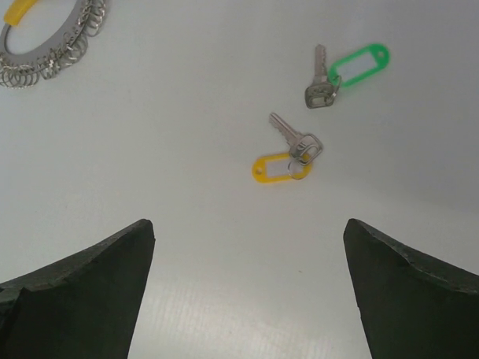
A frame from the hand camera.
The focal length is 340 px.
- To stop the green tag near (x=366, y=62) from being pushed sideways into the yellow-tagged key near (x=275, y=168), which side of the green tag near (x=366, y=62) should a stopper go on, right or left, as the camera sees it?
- left
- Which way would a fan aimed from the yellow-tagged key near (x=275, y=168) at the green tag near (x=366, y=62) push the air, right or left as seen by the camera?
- right
